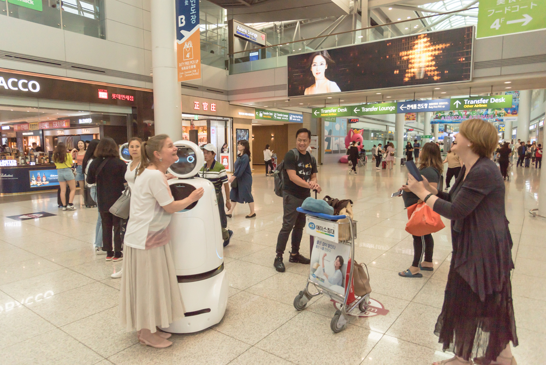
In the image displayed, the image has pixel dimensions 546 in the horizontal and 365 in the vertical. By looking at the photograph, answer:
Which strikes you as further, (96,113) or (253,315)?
(96,113)

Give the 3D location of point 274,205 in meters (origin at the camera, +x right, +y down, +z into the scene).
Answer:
(0.05, 0.57, 8.05)

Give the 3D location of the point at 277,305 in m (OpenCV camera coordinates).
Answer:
(0.04, 1.13, 3.01)

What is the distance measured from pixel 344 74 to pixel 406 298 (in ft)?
30.8

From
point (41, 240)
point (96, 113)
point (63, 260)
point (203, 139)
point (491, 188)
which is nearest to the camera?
point (491, 188)

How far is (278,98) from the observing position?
13.1m

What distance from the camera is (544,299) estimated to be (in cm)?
311

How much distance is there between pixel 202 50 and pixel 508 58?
34.3 feet

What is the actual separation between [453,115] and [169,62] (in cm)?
2323

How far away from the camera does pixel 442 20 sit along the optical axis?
11.5m

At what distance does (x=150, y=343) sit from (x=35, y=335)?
997 millimetres

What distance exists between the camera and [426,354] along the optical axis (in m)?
2.29

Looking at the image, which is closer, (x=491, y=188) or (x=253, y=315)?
(x=491, y=188)

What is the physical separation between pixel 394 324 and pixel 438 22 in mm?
12280

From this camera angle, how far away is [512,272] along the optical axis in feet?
12.2

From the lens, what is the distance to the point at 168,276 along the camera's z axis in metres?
2.36

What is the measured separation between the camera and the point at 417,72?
32.6 feet

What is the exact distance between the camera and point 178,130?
9.31 m

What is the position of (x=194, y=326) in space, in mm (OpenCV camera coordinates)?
(-608, 1116, 2555)

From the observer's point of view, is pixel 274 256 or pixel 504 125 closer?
pixel 274 256

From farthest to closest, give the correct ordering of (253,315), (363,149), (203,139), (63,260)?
(363,149) > (203,139) > (63,260) > (253,315)

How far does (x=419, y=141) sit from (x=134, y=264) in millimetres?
39756

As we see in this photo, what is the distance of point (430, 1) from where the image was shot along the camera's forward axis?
14.8 metres
